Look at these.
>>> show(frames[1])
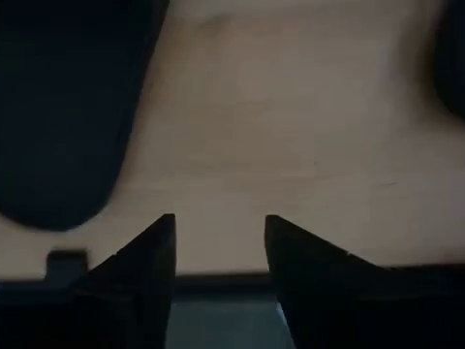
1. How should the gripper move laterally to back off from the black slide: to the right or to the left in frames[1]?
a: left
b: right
b
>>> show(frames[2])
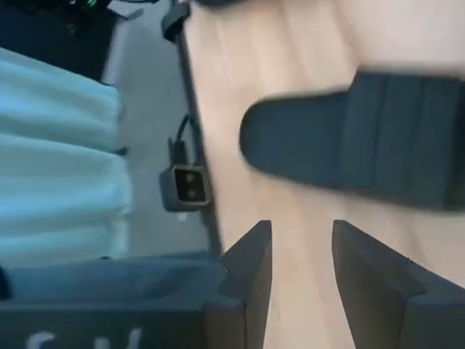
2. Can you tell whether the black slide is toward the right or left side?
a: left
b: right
b
